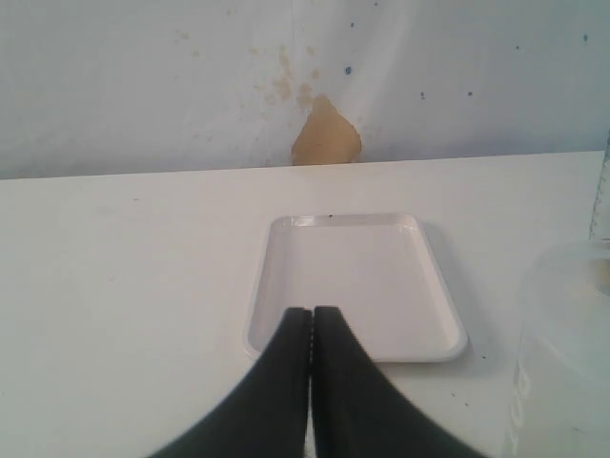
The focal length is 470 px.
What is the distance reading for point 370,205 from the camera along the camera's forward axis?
592 mm

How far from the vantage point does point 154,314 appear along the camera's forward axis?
42.9 cm

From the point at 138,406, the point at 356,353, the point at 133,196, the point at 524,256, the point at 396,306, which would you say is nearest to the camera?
the point at 356,353

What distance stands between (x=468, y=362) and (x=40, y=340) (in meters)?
0.35

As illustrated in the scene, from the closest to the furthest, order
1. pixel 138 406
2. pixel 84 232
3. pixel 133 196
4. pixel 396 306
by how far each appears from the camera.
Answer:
pixel 138 406 < pixel 396 306 < pixel 84 232 < pixel 133 196

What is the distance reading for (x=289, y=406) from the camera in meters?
0.07

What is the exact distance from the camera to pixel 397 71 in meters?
0.69

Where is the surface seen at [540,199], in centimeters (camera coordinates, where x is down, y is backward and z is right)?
(-1.0, -58.0, 29.1)

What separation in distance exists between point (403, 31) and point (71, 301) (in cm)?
53.8

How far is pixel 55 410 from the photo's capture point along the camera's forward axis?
1.118ft

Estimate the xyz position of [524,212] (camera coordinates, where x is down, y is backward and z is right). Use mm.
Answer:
(5, -554, 259)

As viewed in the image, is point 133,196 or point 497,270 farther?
point 133,196

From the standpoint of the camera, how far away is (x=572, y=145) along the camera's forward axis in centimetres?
73.4

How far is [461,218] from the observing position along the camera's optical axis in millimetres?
549

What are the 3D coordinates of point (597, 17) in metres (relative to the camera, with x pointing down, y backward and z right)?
(-0.258, -0.641, 0.398)

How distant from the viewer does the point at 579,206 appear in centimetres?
56.0

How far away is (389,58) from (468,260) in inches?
13.36

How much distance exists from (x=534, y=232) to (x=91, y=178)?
610 millimetres

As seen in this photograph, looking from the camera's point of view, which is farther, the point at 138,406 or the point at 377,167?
the point at 377,167

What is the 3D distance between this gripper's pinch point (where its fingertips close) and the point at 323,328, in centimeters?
2.0

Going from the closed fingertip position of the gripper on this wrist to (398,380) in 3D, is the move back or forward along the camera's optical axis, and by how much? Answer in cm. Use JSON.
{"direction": "forward", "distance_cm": 22.8}

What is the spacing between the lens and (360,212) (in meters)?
0.58

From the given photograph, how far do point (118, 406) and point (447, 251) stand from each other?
33.5 centimetres

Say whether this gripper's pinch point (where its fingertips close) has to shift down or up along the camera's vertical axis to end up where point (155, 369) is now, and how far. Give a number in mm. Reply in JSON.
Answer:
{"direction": "down", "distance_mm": 95}

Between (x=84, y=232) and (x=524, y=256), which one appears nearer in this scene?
(x=524, y=256)

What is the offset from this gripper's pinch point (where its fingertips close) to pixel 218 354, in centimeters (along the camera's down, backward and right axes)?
(8.6, -26.1, -7.0)

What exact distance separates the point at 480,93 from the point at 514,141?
9.8 centimetres
